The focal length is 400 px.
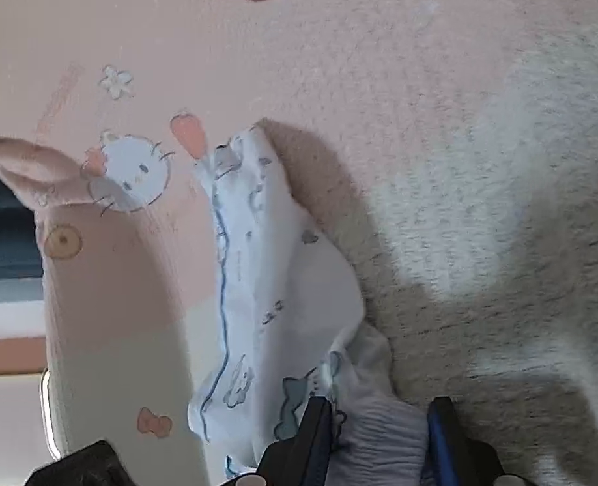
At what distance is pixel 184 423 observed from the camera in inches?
21.15

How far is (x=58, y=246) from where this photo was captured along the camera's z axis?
56.6cm

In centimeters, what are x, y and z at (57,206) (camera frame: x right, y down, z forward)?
(-40.6, -7.3, 58.0)

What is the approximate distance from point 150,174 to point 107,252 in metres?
0.149

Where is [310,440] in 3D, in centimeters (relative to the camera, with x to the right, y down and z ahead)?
(0.2, 5.6, 10.5)

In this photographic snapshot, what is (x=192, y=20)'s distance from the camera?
0.932ft

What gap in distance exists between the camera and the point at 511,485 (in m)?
0.069

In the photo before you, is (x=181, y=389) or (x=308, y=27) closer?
(x=308, y=27)

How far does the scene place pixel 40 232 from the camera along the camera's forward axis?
56.8 cm

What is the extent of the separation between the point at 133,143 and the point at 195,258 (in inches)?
7.63

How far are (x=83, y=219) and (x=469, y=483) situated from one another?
65.5 cm

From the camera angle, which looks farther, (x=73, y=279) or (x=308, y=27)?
(x=73, y=279)

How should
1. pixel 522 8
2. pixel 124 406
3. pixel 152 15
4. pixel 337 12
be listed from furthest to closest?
pixel 124 406
pixel 152 15
pixel 337 12
pixel 522 8

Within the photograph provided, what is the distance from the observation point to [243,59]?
0.855ft

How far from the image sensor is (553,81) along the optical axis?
8.2cm

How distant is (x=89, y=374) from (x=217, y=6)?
0.518m

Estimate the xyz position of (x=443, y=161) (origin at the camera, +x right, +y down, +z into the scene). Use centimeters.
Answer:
(4.5, -2.7, 11.9)

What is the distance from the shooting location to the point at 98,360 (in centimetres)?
53.8

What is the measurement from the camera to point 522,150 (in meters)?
0.093

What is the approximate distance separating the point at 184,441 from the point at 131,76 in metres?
0.491

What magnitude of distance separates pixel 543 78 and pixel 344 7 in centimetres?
10.8

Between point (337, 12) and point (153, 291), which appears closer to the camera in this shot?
point (337, 12)

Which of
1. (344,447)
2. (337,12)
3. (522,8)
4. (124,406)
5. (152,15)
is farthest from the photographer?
(124,406)
